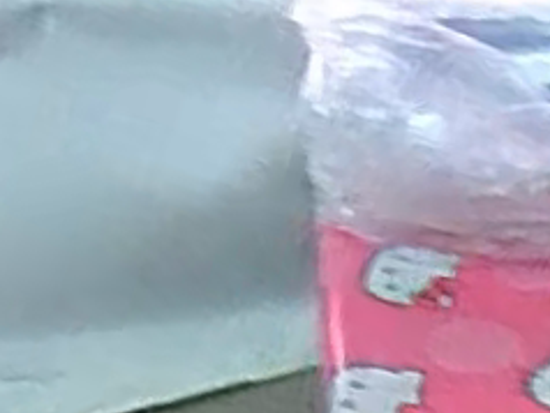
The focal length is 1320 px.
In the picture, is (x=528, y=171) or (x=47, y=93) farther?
(x=47, y=93)

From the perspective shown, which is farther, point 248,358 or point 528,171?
point 248,358

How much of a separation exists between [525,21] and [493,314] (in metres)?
0.237

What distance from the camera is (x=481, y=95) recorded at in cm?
89.7

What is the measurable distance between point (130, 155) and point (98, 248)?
0.092 m

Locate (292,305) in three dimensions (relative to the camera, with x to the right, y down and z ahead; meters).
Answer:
(0.015, 0.087, 1.168)

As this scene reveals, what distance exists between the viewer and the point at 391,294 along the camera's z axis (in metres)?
0.956

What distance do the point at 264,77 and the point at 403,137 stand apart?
187mm

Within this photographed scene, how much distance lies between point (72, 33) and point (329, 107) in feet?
0.827

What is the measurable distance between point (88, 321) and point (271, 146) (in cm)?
23.3

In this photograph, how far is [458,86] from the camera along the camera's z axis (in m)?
0.897

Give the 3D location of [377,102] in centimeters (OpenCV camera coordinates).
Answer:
(7.0, -7.1, 89.9)

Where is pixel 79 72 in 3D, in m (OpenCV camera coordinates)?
(-0.154, -0.106, 1.082)

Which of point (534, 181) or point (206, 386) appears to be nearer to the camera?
point (534, 181)

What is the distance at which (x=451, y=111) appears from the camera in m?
0.899

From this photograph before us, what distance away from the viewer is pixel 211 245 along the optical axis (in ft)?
3.779

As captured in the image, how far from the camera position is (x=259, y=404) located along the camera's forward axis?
120.6cm

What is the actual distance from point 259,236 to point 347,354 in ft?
0.826

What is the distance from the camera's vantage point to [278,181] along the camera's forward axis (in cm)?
111.6

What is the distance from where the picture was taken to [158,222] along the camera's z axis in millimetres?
1145

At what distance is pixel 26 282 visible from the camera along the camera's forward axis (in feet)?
3.812
